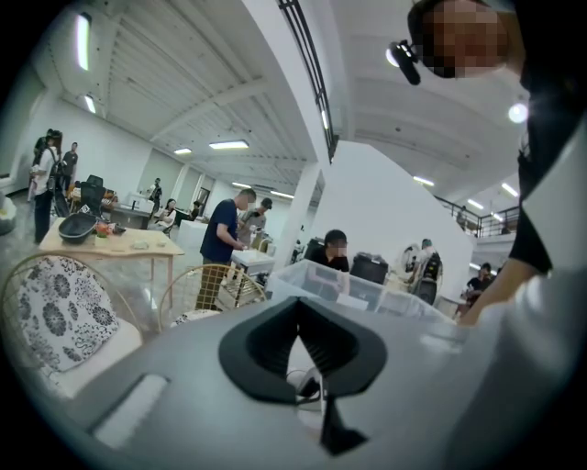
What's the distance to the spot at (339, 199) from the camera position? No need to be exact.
10 ft.
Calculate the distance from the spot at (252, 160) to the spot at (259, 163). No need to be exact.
1 ft.
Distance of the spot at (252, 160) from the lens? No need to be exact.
11 ft.
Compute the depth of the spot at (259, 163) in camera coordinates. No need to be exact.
11 ft.
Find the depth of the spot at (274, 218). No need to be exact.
19 ft.
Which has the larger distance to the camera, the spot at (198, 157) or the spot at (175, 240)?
The spot at (198, 157).
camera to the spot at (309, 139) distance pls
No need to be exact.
6 ft.
